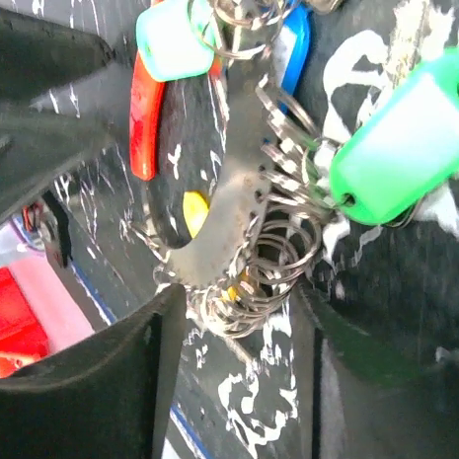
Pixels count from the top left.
To get the green key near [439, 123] over to the teal tag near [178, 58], would it have to go right or left in the image?
left

Destination is the green key. Moving the teal tag there: closer to the camera or farther from the camera?
closer

